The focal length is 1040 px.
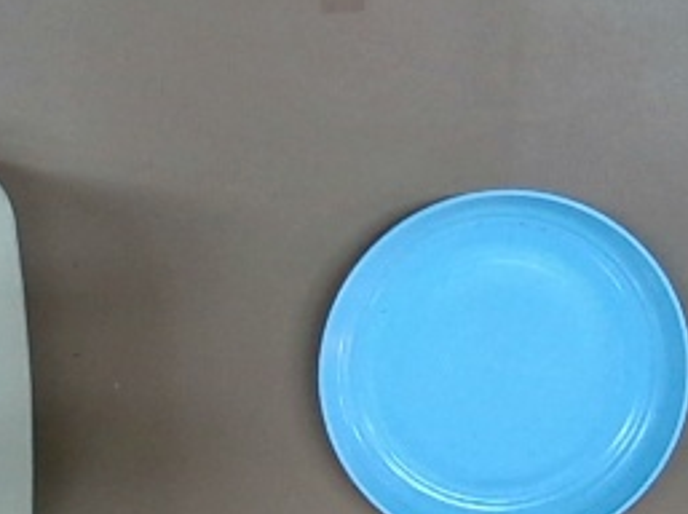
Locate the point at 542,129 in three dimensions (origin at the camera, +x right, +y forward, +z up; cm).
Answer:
(10.7, 56.0, 6.9)

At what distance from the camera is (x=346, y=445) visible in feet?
1.832

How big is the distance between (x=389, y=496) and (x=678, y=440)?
6.51 inches

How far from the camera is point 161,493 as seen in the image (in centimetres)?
58.1

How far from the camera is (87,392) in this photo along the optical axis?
57.4 cm

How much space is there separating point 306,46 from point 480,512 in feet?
0.887

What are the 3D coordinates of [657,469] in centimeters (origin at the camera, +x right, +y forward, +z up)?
(16.8, 56.0, -11.4)

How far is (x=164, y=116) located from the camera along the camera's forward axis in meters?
0.556

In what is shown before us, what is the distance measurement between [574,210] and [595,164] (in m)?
0.033

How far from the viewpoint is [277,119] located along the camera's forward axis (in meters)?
0.557

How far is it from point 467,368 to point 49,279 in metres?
0.233

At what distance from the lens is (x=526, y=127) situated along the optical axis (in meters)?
0.560

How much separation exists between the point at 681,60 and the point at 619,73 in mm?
34

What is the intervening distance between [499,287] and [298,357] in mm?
116

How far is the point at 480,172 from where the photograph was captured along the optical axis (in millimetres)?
562

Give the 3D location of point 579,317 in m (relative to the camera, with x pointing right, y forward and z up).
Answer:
(0.127, 0.563, -0.032)

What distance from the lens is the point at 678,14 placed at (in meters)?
0.554

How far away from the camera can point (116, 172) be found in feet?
1.836
